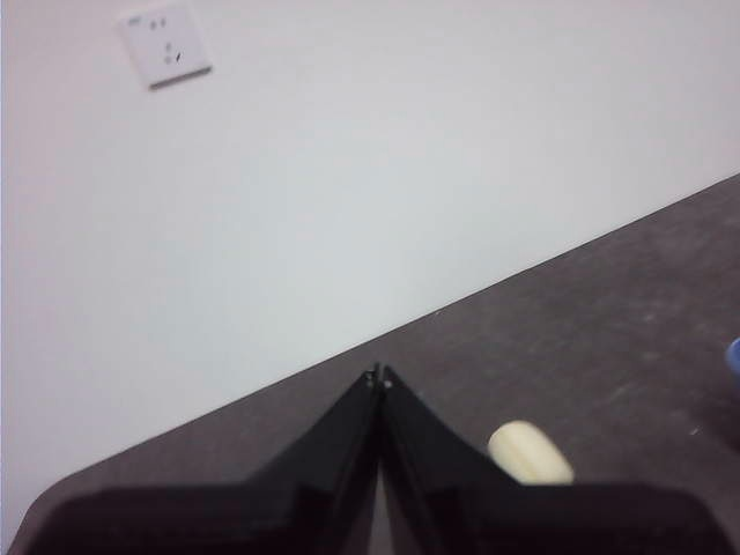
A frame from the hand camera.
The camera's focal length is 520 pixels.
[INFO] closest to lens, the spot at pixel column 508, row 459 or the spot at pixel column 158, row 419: spot at pixel column 508, row 459
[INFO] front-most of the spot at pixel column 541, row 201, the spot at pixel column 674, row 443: spot at pixel column 674, row 443
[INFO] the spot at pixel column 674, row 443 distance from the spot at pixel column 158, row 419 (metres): 0.67
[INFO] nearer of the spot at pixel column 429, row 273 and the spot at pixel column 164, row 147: spot at pixel column 164, row 147
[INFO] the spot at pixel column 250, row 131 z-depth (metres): 0.71
